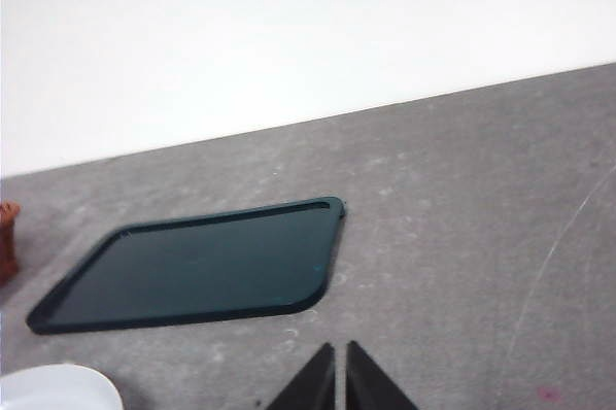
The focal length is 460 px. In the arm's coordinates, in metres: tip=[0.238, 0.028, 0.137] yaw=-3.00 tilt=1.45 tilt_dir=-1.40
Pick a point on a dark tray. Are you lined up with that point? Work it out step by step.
Dark tray: pixel (195, 268)
Spot straight below the gripper: below the picture
Gap right in the picture ≈ -0.159 m
Gap up in the picture ≈ 0.262 m
Picture right, in the arm's axes = (cos(yaw), sin(yaw)) = (cos(-3.00), sin(-3.00)) = (-0.990, -0.141)
Picture up, in the arm's axes = (-sin(yaw), cos(yaw)) = (0.141, -0.990)
Move = gap right × picture right + gap up × picture up = -0.159 × (-0.990, -0.141) + 0.262 × (0.141, -0.990) = (0.194, -0.237) m
Goal = tip + move = (0.238, 0.028) + (0.194, -0.237) = (0.432, -0.209) m
Distance to move = √(0.194² + (-0.237)²) = 0.306 m
Lined up (within 0.02 m)? 0.306 ≥ 0.02, so no
